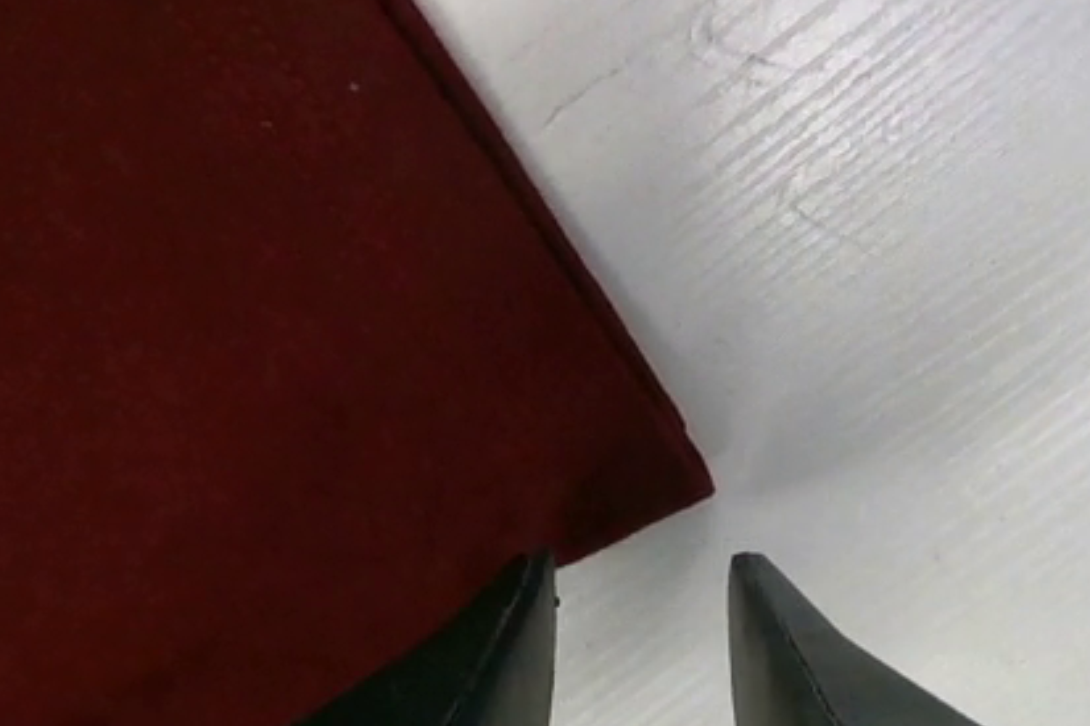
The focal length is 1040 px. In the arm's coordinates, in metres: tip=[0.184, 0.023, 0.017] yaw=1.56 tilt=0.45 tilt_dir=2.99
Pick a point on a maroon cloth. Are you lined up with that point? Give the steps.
Maroon cloth: pixel (201, 352)
Where the gripper would land: (634, 532)
Gap right in the image ≈ -0.059 m
Gap up in the image ≈ 0.032 m
Image right, in the arm's axes = (cos(yaw), sin(yaw)) = (cos(1.56), sin(1.56)) = (0.011, 1.000)
Image up, in the arm's axes = (-sin(yaw), cos(yaw)) = (-1.000, 0.011)
Move = gap right × image right + gap up × image up = -0.059 × (0.011, 1.000) + 0.032 × (-1.000, 0.011) = (-0.033, -0.059) m
Target = tip + move = (0.184, 0.023) + (-0.033, -0.059) = (0.151, -0.036) m
Length of the move = √((-0.033)² + (-0.059)²) = 0.068 m
Lined up (within 0.02 m)? 0.068 ≥ 0.02, so no
